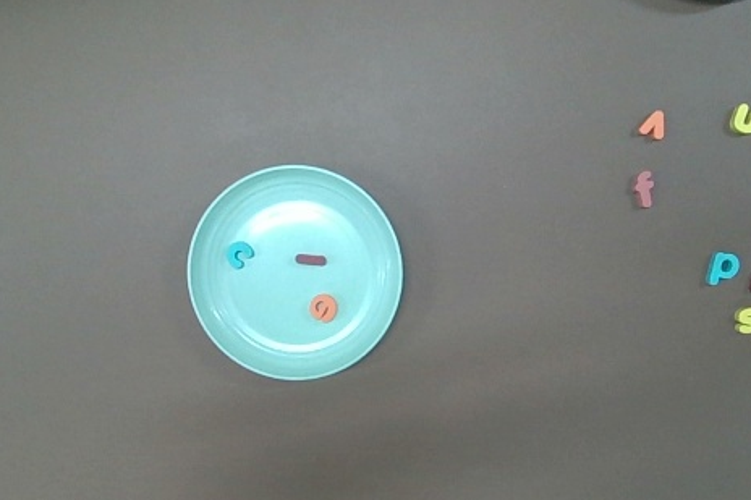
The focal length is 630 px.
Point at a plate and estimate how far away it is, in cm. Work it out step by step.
Location: (295, 254)
Edges: (188, 272), (402, 272)
Size in pixels = 402 - 188 = 214 px
Physical size ≈ 19.6 cm
Depth = focal length * physical size / size in pixels = 630 * 19.6 / 214 = 57.7 cm
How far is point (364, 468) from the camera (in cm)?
62.2
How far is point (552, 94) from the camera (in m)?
0.573
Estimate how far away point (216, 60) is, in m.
0.573
